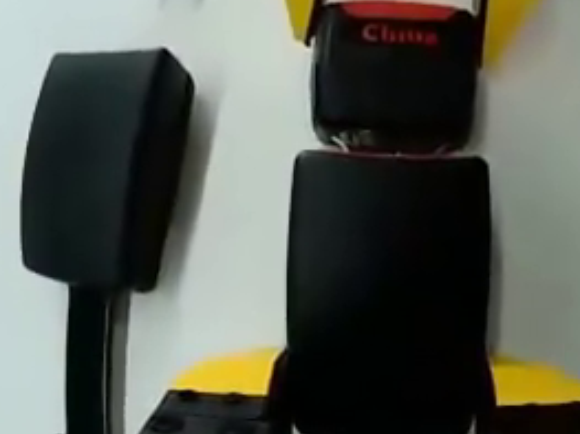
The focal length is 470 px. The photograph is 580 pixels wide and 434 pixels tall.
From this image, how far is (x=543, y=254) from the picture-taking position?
0.13 meters

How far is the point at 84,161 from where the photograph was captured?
129 mm

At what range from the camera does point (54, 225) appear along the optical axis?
0.430ft

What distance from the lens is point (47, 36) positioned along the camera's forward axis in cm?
18.2

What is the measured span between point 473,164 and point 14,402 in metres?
0.18

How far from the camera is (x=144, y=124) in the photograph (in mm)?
130

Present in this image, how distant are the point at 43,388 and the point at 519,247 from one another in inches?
6.67

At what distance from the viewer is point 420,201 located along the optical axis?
0.342 ft

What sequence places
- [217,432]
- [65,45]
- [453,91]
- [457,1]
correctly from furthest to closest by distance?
[65,45] → [457,1] → [453,91] → [217,432]

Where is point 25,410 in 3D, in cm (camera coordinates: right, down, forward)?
(-10.0, 7.6, 14.4)

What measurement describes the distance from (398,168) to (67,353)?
0.392 feet

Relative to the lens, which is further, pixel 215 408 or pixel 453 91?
pixel 453 91

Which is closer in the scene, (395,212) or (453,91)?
(395,212)

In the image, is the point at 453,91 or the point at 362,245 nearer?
the point at 362,245

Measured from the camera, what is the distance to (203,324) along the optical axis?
0.14 metres

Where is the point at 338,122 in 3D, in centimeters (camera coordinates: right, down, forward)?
(1.4, -2.8, 13.4)

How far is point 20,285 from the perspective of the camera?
0.510ft

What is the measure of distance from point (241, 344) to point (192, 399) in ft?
0.16

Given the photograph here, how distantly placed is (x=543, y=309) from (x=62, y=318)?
0.16 meters

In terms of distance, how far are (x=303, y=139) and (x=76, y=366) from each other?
4.23 inches

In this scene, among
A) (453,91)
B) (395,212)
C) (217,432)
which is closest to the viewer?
(217,432)

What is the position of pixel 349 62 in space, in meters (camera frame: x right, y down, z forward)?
(0.017, -0.046, 0.133)

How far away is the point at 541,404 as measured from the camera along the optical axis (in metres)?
0.08
